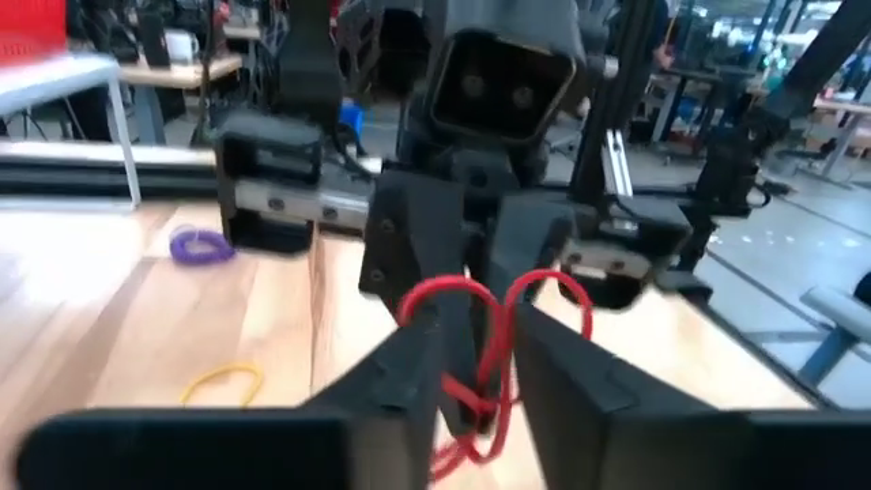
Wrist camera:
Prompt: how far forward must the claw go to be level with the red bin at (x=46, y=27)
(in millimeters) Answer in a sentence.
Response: The forward offset of the red bin at (x=46, y=27) from the gripper's fingertips along the tool axis is 277 mm.

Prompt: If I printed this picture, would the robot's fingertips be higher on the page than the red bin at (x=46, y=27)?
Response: No.

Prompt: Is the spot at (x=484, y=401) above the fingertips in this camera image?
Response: No.

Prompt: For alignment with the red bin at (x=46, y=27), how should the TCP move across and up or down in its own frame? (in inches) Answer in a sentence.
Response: To center the red bin at (x=46, y=27) on the tool axis, the gripper moves 12.3 in to the left and 4.0 in up.

